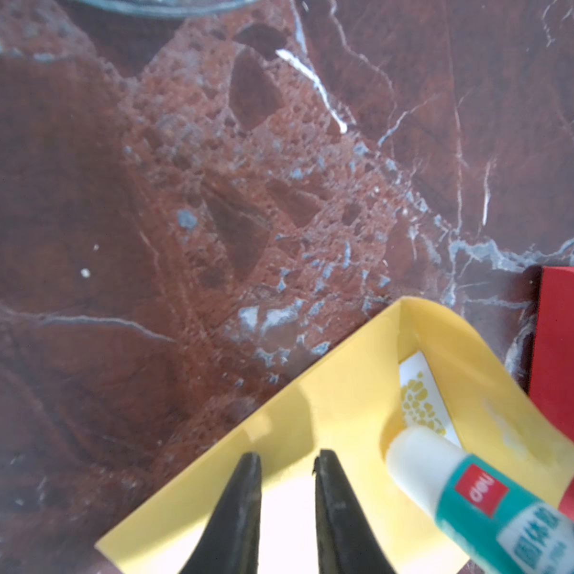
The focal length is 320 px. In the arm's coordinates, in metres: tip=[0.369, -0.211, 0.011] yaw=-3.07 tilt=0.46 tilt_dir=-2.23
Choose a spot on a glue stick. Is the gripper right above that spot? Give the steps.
Glue stick: at (475, 491)
Going straight down, the gripper lands at: (282, 458)
Gap right in the image ≈ 0.049 m
Gap up in the image ≈ -0.004 m
Image right, in the arm's axes = (cos(yaw), sin(yaw)) = (cos(-3.07), sin(-3.07)) = (-0.997, -0.072)
Image up, in the arm's axes = (-sin(yaw), cos(yaw)) = (0.072, -0.997)
Move = gap right × image right + gap up × image up = 0.049 × (-0.997, -0.072) + (-0.004) × (0.072, -0.997) = (-0.049, 0.000) m
New position = tip + move = (0.369, -0.211) + (-0.049, 0.000) = (0.320, -0.211) m
Distance to move = √((-0.049)² + 0.000²) = 0.049 m
Lined up (within 0.02 m)? 0.049 ≥ 0.02, so no
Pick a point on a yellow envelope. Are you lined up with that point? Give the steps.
Yellow envelope: at (327, 408)
Going straight down, the gripper lands at: (282, 458)
Gap right in the image ≈ 0.015 m
Gap up in the image ≈ 0.013 m
Image right, in the arm's axes = (cos(yaw), sin(yaw)) = (cos(-3.07), sin(-3.07)) = (-0.997, -0.072)
Image up, in the arm's axes = (-sin(yaw), cos(yaw)) = (0.072, -0.997)
Move = gap right × image right + gap up × image up = 0.015 × (-0.997, -0.072) + 0.013 × (0.072, -0.997) = (-0.014, -0.014) m
New position = tip + move = (0.369, -0.211) + (-0.014, -0.014) = (0.355, -0.225) m
Distance to move = √((-0.014)² + (-0.014)²) = 0.01980 m
Lined up (within 0.02 m)? 0.01980 < 0.02, so yes
